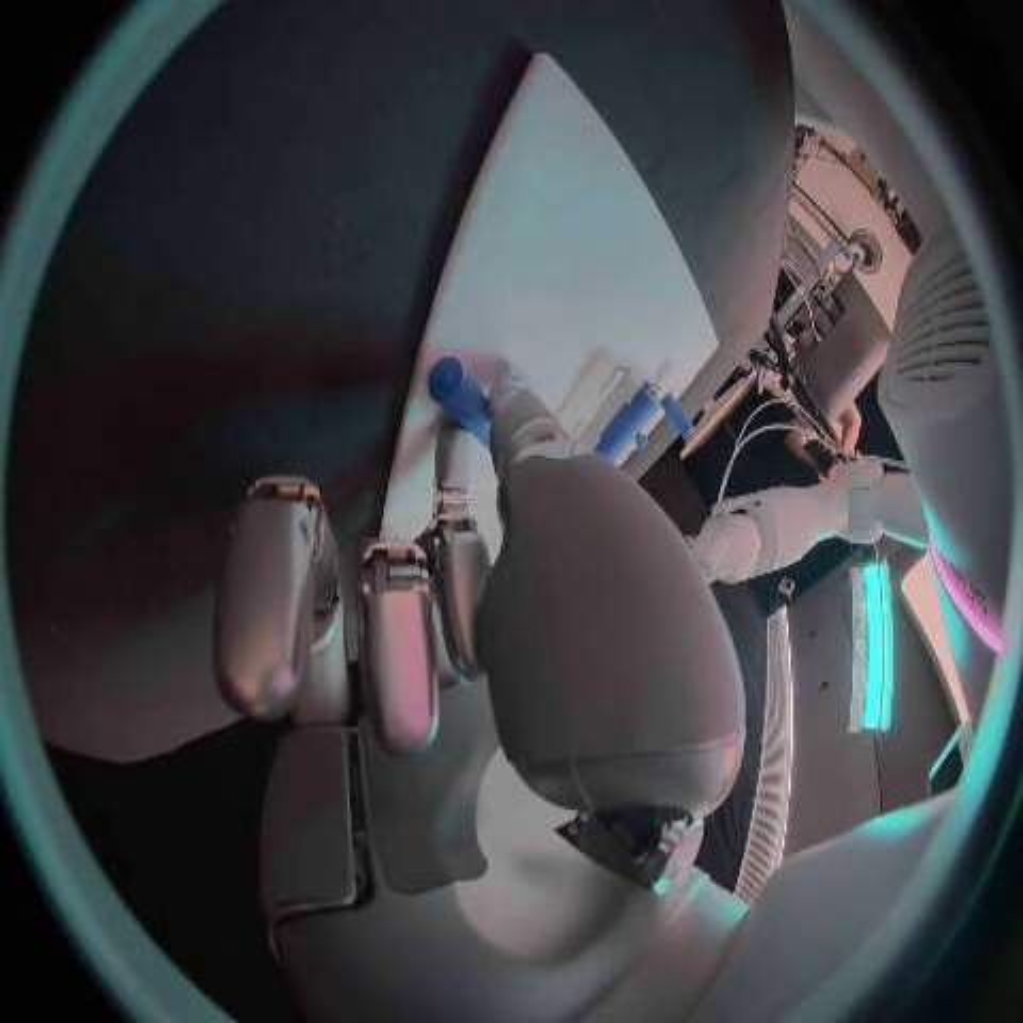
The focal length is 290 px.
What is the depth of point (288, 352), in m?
0.064
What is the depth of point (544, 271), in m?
0.093
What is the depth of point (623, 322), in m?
0.147
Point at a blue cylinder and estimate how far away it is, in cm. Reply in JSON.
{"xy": [452, 384], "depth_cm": 10.0}
